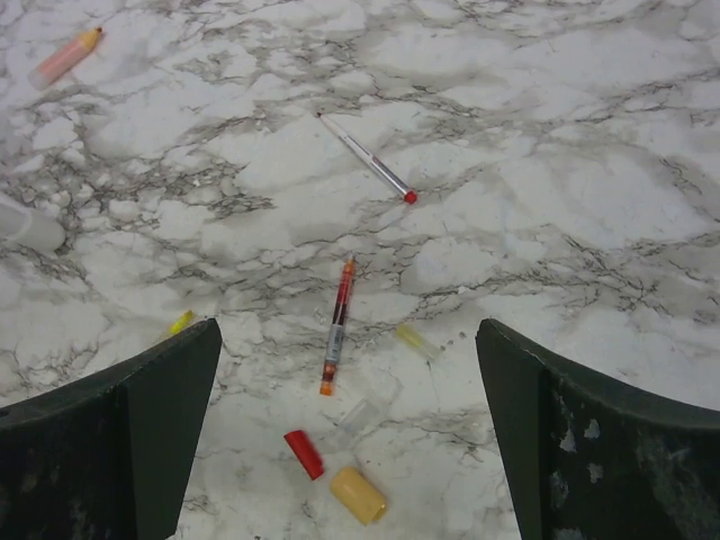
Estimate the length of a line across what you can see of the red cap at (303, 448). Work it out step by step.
Physical size ≈ 4.0 cm
Endpoints: (292, 431), (320, 474)
Size in the image = √((320 - 292)² + (474 - 431)²) = 51 px
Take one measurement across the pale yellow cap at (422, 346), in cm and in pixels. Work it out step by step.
Physical size ≈ 4.1 cm
Endpoints: (396, 327), (437, 357)
Size in the image = √((437 - 396)² + (357 - 327)²) = 51 px
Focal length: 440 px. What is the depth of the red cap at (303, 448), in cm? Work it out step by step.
Distance = focal length · physical size / size in the image = 440 · 4.0 / 51 = 34.5 cm
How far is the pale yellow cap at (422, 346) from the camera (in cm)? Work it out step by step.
Distance = focal length · physical size / size in the image = 440 · 4.1 / 51 = 35.4 cm
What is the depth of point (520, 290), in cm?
35.6
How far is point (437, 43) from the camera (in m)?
0.43
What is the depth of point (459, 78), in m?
0.41
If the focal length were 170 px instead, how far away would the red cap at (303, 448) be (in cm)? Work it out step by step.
Distance = focal length · physical size / size in the image = 170 · 4.0 / 51 = 13.3 cm
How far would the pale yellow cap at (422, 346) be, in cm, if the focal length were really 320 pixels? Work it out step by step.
Distance = focal length · physical size / size in the image = 320 · 4.1 / 51 = 25.7 cm
